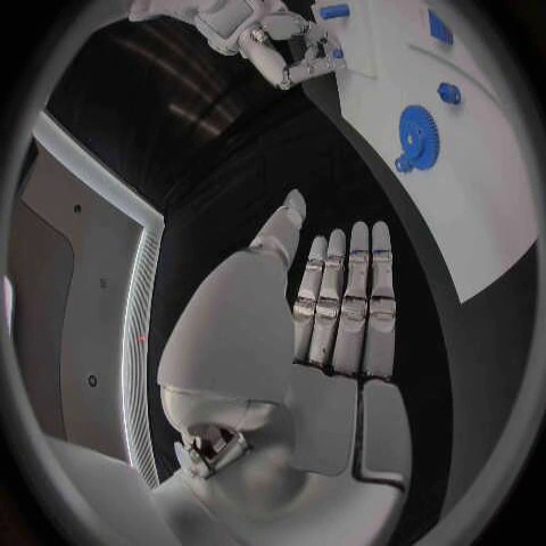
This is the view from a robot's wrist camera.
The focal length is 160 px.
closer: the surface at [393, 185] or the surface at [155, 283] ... the surface at [393, 185]
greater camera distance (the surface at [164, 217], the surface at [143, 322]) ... the surface at [164, 217]
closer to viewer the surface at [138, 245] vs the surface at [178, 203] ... the surface at [138, 245]
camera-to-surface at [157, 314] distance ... 1.29 m
